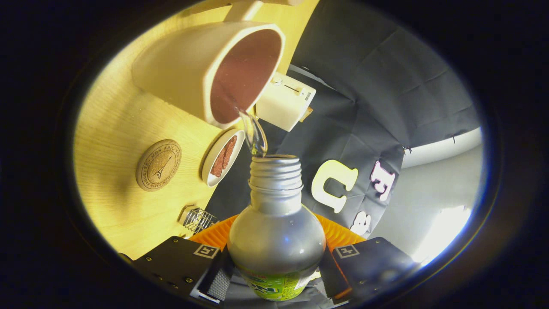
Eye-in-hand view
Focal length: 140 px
If I'm looking through this camera, how far away is the small white dish at (223,157)? (in millimeters) -> 358 mm
Measure the small white dish at (223,157) to the cup at (210,71), straight line. (in millimeters) -> 349 mm
distance from camera to the cup at (210,71)? (in millimeters) -> 33 mm
what's the real distance the white box at (285,101) to the coaster at (158,165)
(in millimeters) -> 340 mm
How far is the bottle at (276,227) away from the surface at (249,159)? (in millimeters) -> 614 mm
Depth to the surface at (343,137), please. (in millimeters) -> 825 mm
How far does the camera sit from the coaster at (158,165)? (in millimeters) -> 128 mm
What's the range from the camera to the white box at (285,101)? (in millimeters) -> 355 mm
